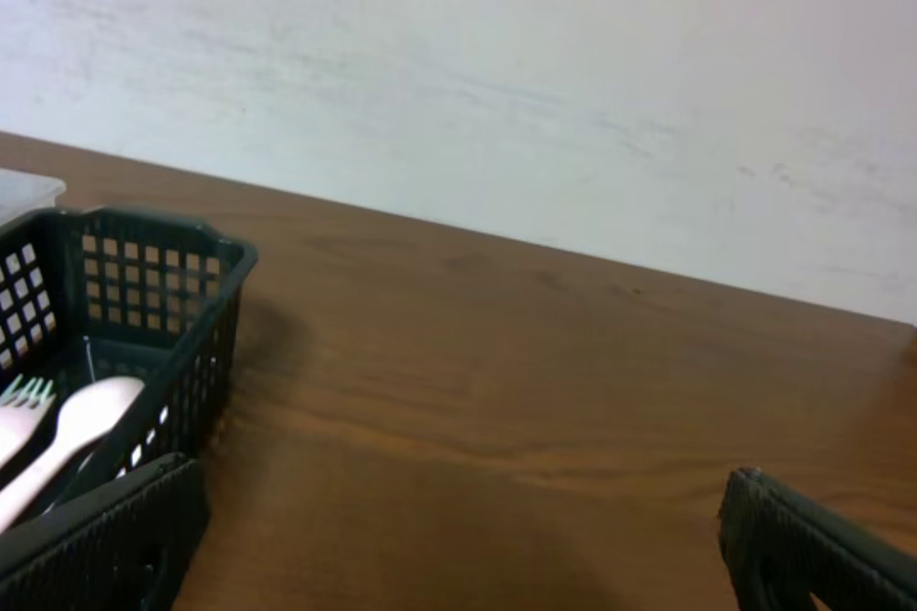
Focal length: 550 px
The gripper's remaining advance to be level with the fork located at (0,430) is 13.7cm.
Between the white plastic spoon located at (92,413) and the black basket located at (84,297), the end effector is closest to the white plastic spoon.
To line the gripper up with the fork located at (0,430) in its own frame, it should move 21.9cm left and 9.2cm down.
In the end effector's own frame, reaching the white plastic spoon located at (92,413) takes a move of 19.1cm left, 9.9cm down and 16.1cm forward.
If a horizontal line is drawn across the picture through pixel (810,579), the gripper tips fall above it.
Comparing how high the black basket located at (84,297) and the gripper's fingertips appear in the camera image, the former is higher.
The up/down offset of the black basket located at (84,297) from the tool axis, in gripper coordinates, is 6.4cm down.
